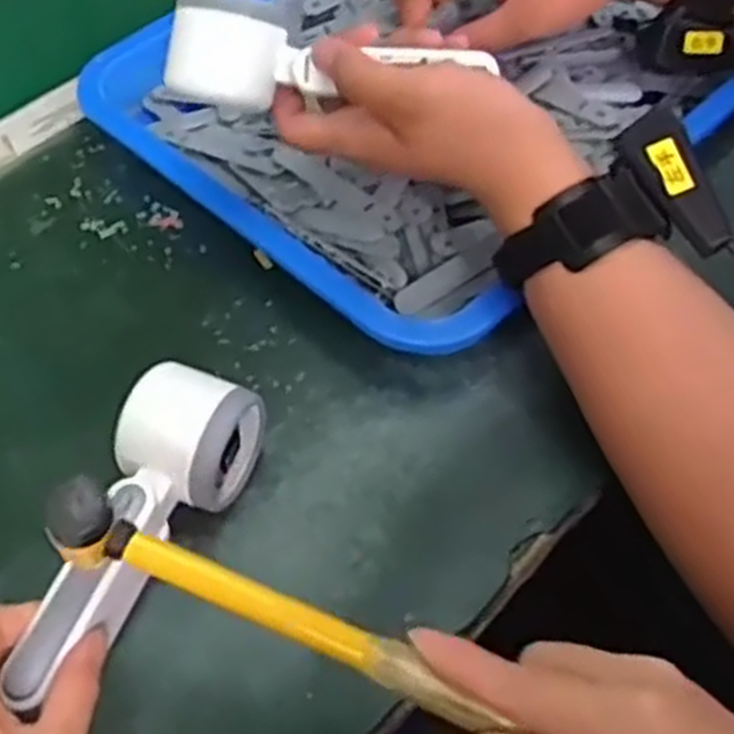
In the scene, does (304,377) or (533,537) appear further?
(304,377)

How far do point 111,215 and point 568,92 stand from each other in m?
0.292

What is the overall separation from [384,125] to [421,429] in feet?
0.511

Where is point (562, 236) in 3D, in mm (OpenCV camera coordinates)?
(89, -60, 452)

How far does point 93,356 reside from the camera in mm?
534

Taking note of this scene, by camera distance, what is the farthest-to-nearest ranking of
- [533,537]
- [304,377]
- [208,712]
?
[304,377]
[533,537]
[208,712]

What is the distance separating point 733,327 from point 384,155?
182mm

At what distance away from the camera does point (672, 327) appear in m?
0.449

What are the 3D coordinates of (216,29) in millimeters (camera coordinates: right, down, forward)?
(-76, -170, 475)

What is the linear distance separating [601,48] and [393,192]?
0.193 metres

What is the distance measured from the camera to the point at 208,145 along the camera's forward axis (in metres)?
0.601

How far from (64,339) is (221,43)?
7.36 inches

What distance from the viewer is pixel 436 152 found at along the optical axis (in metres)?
0.456

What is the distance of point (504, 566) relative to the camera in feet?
1.527

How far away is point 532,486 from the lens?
1.589ft

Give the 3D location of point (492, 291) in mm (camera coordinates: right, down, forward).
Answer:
(64, -40, 510)

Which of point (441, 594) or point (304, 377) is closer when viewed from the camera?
point (441, 594)

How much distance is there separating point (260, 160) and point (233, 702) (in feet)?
1.016

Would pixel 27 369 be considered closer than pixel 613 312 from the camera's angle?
No

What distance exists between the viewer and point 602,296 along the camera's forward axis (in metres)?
0.451

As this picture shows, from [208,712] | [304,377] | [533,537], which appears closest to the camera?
[208,712]

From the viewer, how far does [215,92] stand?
485 millimetres

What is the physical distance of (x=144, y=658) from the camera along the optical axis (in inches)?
16.99
